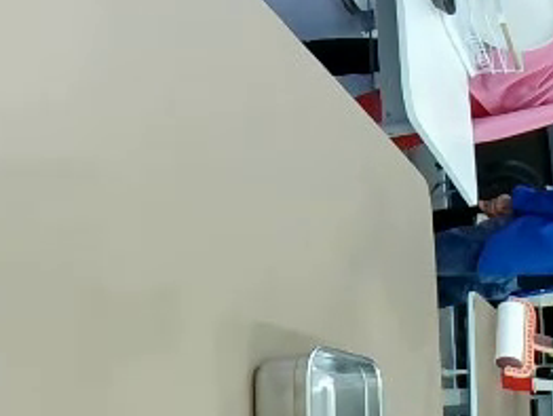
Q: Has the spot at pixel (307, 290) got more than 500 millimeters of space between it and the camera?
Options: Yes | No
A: Yes
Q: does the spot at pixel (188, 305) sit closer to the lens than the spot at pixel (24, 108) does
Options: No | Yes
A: No
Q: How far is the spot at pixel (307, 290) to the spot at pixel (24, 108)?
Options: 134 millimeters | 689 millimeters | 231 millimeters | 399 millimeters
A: 399 millimeters
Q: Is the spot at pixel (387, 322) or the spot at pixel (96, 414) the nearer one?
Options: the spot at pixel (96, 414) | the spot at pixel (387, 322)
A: the spot at pixel (96, 414)
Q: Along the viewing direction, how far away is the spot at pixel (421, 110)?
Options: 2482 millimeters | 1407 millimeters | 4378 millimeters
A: 1407 millimeters
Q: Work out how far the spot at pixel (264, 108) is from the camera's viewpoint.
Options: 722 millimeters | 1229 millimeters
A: 722 millimeters
